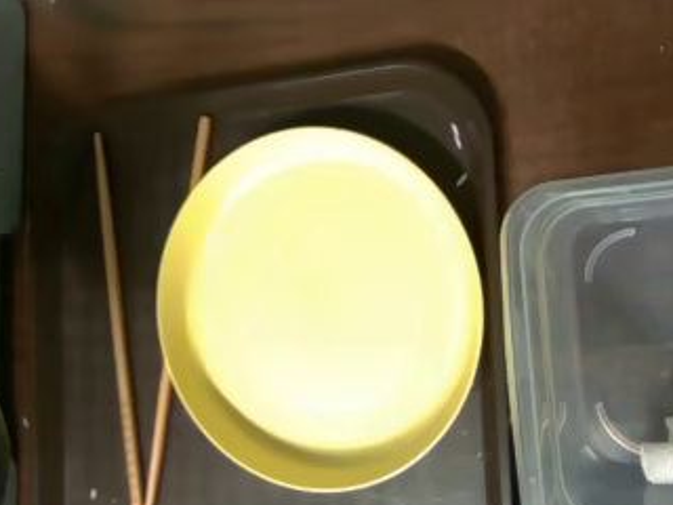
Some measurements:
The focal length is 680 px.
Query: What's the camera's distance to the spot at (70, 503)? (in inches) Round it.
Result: approx. 17 inches
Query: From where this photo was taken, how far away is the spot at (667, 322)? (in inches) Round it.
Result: approx. 12 inches
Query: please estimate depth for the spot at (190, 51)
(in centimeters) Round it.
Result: approx. 41 centimeters
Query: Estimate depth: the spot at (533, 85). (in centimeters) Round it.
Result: approx. 33 centimeters
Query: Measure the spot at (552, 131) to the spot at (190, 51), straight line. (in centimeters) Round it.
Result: approx. 22 centimeters
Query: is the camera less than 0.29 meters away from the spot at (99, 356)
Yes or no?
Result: no
